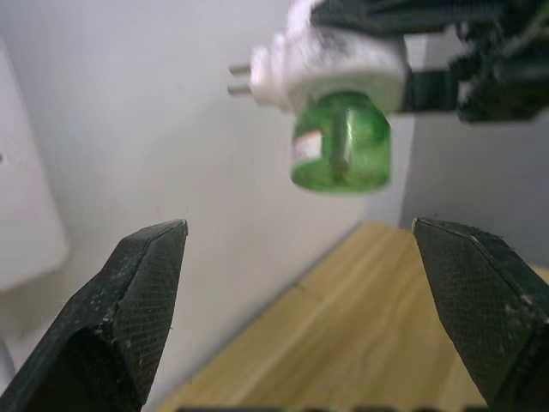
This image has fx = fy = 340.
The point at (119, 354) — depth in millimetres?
60
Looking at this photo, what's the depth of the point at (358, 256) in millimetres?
476
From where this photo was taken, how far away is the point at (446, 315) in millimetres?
84
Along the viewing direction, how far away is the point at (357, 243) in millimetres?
507
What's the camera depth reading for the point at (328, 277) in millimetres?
437
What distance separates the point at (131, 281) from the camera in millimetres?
66
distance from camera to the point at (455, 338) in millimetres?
80
